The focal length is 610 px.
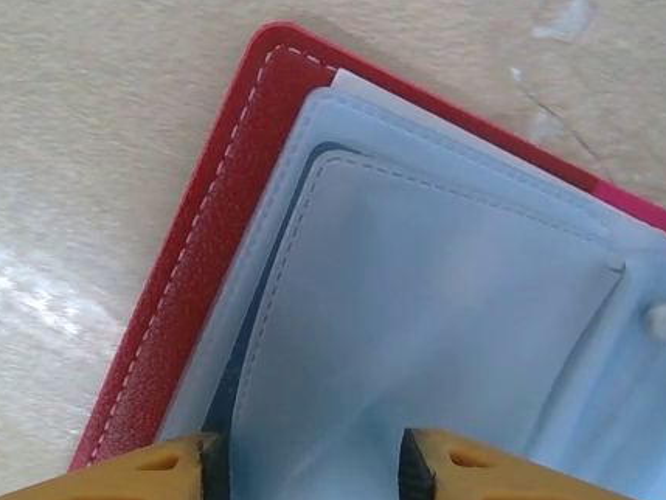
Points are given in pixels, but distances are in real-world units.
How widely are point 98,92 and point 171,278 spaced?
0.03 metres

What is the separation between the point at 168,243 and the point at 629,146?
76mm

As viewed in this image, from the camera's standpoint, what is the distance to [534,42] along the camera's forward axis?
94 mm

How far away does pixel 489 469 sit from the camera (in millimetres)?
78

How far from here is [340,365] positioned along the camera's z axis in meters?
0.09

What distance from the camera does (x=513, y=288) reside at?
92 millimetres

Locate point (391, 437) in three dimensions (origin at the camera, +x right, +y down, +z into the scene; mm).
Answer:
(9, 29, 96)

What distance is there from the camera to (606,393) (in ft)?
0.33

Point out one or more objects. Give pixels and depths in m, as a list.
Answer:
- small snap stud (665, 322): 0.099 m
- creased pocket sheet (440, 305): 0.090 m
- red cover (183, 274): 0.095 m

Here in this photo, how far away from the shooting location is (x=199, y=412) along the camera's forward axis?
9.6 centimetres

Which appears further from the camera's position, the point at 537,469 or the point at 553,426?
the point at 553,426

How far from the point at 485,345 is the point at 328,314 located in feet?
0.08

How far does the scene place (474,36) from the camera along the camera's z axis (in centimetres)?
9.3

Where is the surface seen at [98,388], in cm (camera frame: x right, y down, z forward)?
(-4.1, 2.4, 10.5)

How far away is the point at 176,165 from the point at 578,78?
6.4 cm

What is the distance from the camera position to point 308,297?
89 millimetres
